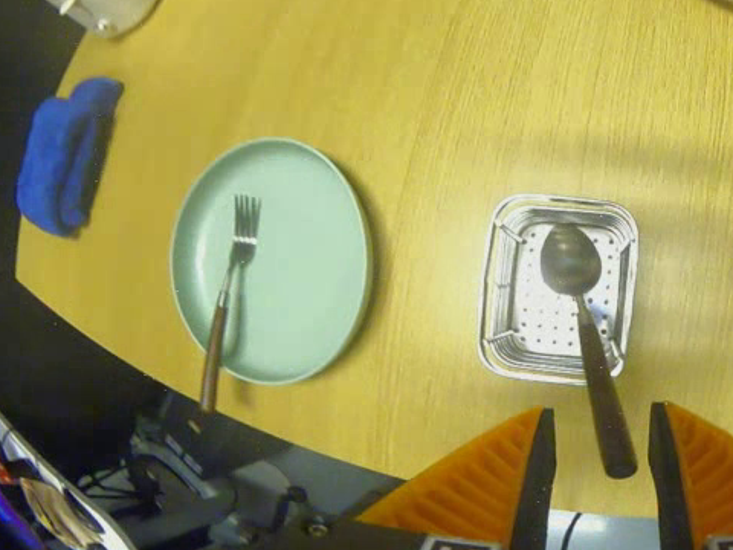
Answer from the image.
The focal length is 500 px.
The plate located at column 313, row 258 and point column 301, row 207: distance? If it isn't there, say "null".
About 1.9 inches.
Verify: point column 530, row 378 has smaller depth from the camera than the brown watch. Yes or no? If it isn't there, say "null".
null
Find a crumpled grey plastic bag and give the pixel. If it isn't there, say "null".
null
